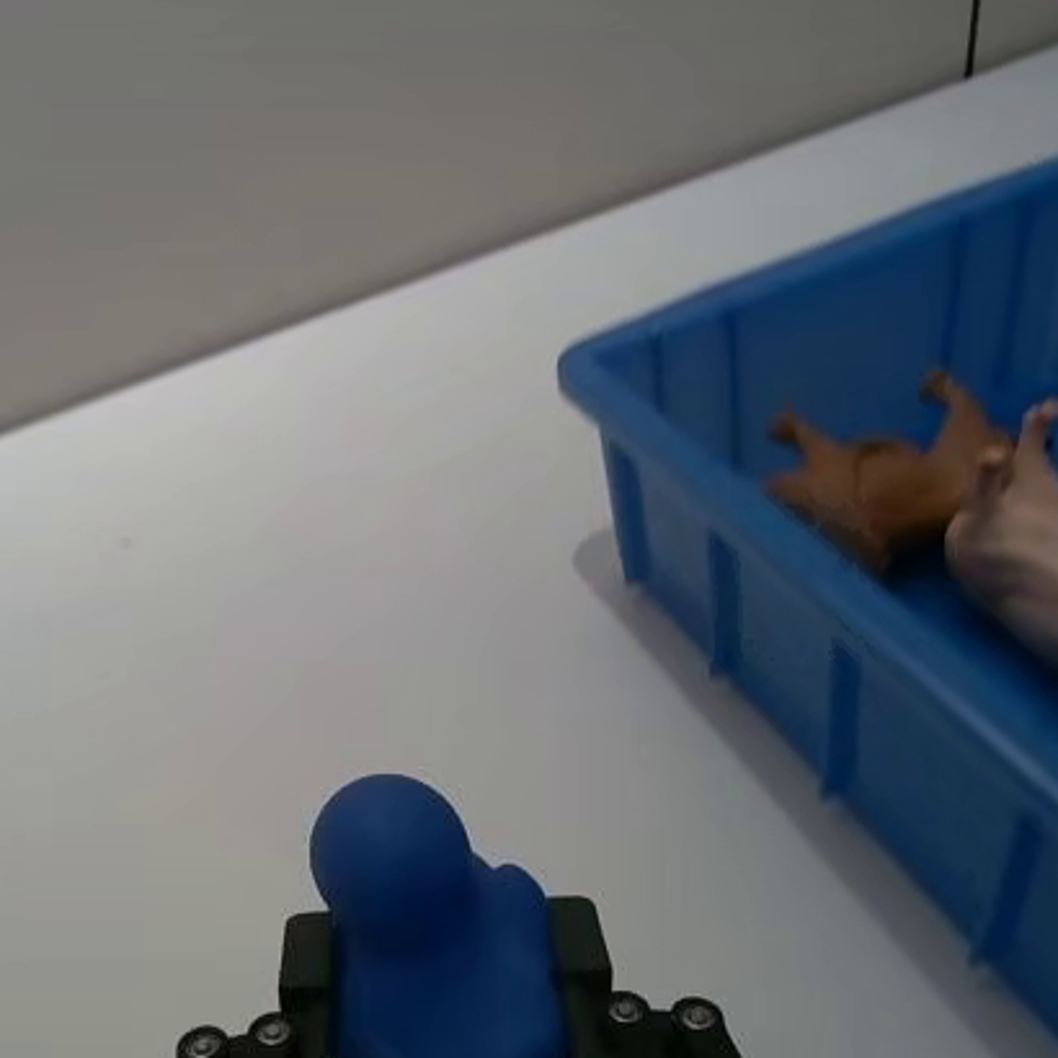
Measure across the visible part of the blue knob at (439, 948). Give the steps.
True size ~ 3.6 cm
Opposite edges: (335, 963), (550, 933)
Size in the image = sqrt((550 - 335)**2 + (963 - 933)**2) = 217 px
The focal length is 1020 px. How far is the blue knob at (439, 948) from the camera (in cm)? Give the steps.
Depth = focal length * true size / size in the image = 1020 * 3.6 / 217 = 16.9 cm
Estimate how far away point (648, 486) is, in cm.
25.6
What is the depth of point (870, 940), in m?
0.198
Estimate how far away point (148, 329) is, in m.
0.481
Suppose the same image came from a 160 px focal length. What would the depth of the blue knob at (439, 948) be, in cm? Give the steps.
Depth = focal length * true size / size in the image = 160 * 3.6 / 217 = 2.7 cm
